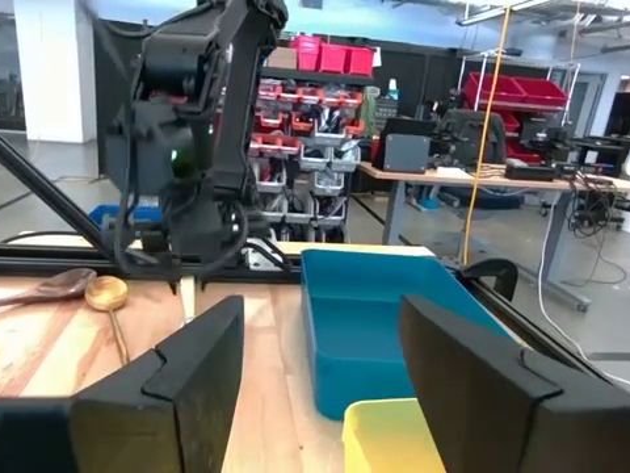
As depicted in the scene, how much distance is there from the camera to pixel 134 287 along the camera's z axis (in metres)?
0.55

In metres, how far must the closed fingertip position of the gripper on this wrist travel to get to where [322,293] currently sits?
0.49

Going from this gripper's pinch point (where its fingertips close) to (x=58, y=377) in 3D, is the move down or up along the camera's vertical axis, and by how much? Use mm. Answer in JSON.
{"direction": "down", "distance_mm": 110}

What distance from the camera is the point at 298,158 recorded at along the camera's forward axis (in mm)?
2211

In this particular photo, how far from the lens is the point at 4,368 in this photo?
1.199 feet

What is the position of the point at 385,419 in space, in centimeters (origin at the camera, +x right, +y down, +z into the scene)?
(4.8, 12.7, 29.5)

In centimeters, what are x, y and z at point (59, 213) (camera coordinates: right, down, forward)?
(-33.2, -3.0, 51.9)

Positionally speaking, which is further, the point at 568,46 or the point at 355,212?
the point at 568,46

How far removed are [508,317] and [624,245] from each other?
4.60 m

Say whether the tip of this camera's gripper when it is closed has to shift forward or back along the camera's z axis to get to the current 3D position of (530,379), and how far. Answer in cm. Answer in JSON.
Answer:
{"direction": "back", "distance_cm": 4.4}

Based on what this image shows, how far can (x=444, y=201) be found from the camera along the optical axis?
12.673 feet

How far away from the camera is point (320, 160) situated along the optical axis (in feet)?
7.18

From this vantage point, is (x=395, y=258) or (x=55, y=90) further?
(x=55, y=90)

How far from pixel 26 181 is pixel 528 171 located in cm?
254.3

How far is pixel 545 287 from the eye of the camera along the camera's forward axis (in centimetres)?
299.9

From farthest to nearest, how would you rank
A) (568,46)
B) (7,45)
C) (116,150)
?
(568,46), (7,45), (116,150)

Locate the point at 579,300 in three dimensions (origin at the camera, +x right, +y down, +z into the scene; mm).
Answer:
(1681, 408, 2829)

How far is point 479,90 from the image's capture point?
4.16 meters

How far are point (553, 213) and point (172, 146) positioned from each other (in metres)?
3.14

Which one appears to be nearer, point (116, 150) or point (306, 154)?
point (116, 150)

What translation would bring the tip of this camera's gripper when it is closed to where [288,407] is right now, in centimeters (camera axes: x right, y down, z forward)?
(-2.6, 13.2, 26.1)

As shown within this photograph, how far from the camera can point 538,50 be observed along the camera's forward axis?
479.1 centimetres

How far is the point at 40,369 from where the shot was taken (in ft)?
1.22

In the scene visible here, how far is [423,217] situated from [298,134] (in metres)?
2.04

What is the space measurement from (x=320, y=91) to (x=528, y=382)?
222.7 cm

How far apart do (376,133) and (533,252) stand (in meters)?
1.88

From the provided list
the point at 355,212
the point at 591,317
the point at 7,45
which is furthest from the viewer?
the point at 7,45
